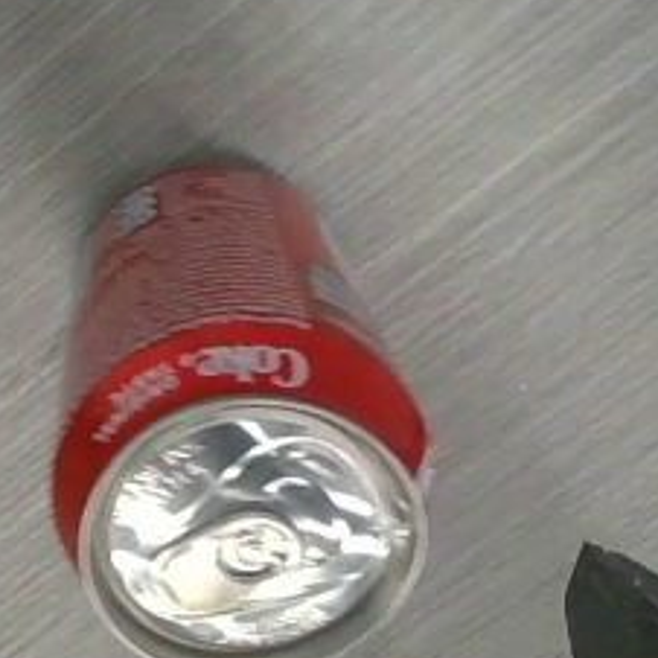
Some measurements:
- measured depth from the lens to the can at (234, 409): 17.2 centimetres.
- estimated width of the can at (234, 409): 5.9 centimetres.
